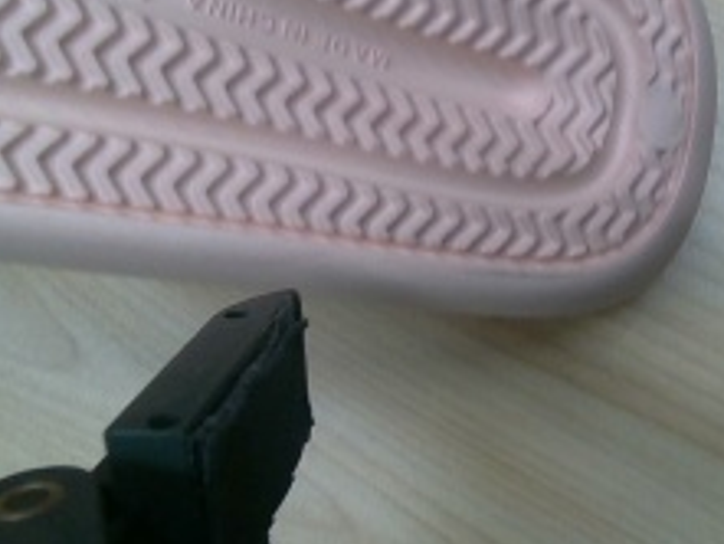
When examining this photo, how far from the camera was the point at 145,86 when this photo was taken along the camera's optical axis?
0.13m

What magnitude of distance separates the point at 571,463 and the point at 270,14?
0.12 meters

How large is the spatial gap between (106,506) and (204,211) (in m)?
0.07

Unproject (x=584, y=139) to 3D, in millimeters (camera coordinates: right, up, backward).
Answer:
(45, 27, -139)

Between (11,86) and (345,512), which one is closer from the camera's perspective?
(11,86)

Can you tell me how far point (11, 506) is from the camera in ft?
0.23

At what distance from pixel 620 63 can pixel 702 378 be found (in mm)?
76

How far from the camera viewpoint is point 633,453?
160mm

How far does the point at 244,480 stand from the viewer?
7.7cm

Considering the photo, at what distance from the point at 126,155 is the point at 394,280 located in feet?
0.16

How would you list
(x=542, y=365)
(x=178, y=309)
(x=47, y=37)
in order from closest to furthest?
(x=47, y=37) → (x=542, y=365) → (x=178, y=309)

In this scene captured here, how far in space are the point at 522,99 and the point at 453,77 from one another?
1.5 cm

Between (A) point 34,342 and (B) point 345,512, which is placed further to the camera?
(A) point 34,342

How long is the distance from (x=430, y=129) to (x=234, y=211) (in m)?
0.04

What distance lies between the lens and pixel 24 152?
124 millimetres

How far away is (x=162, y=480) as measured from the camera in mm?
70

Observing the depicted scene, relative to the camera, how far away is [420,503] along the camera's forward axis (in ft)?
0.55

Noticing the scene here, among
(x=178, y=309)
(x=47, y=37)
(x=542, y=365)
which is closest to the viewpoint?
(x=47, y=37)

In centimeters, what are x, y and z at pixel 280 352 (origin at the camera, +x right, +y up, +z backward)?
(-0.9, -1.0, -8.9)

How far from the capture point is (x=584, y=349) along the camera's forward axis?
0.17 m

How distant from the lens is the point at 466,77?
5.64 inches

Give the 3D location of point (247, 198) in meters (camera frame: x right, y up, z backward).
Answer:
(-0.019, 0.013, -0.128)

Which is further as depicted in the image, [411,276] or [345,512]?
[345,512]
